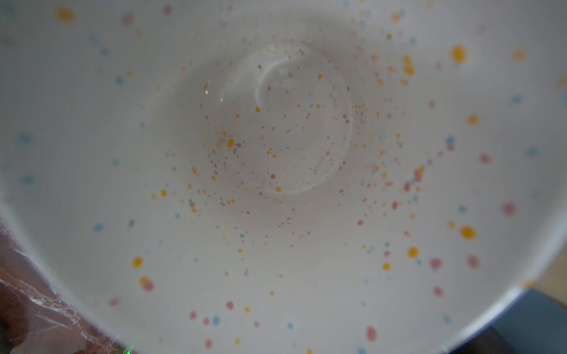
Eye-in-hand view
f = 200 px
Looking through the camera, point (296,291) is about 6.2 centimeters away.
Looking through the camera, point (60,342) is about 19.8 centimeters away.
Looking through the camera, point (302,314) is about 5.6 centimeters away.
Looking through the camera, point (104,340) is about 19.6 centimeters away.
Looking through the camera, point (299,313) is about 5.7 centimeters away.
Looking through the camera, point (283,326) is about 5.4 centimeters away.
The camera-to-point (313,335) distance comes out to 5.1 centimeters.
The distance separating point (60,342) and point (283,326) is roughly 28.9 centimeters.
